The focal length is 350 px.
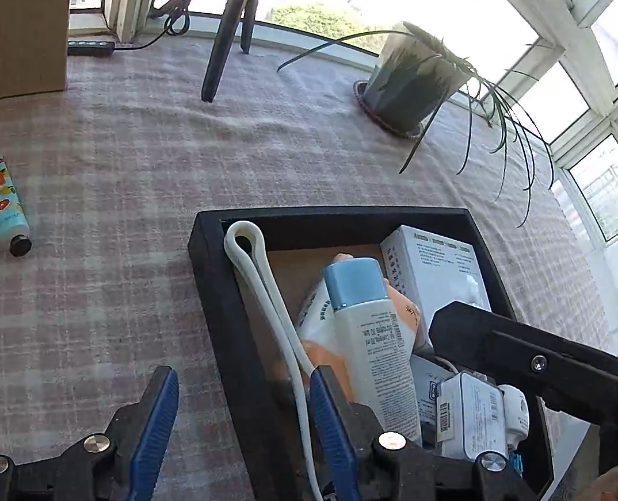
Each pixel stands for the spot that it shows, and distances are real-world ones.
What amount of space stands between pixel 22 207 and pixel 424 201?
16.46 inches

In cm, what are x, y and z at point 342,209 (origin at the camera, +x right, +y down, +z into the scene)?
(2.6, -3.1, 27.0)

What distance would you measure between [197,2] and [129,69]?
17.0 cm

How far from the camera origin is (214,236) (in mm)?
205

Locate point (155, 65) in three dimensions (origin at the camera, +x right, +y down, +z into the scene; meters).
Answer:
(-0.161, -0.214, 0.332)

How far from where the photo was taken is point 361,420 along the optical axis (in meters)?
0.091

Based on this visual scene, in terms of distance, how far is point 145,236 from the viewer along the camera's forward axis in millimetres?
231

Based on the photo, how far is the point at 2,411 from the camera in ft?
0.424

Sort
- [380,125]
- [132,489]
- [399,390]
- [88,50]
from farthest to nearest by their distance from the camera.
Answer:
[380,125] > [88,50] > [399,390] > [132,489]

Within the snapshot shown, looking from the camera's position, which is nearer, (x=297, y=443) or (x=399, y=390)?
(x=399, y=390)

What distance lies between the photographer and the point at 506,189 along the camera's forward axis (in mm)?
615

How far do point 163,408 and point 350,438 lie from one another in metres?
0.056

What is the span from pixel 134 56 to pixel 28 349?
0.336 m

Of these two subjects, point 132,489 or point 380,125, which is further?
point 380,125

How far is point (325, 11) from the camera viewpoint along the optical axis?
468 millimetres

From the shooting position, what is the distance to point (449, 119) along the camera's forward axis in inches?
25.27

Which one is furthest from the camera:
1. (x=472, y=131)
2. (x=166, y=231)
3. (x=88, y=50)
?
(x=472, y=131)

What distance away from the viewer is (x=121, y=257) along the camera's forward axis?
0.705 ft

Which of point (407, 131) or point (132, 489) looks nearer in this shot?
point (132, 489)

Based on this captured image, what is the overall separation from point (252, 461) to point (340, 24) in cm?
59.8

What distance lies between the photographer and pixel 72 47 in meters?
0.282

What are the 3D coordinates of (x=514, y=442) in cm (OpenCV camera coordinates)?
(20.1, 16.7, 25.2)

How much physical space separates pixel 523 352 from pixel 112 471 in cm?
11.7
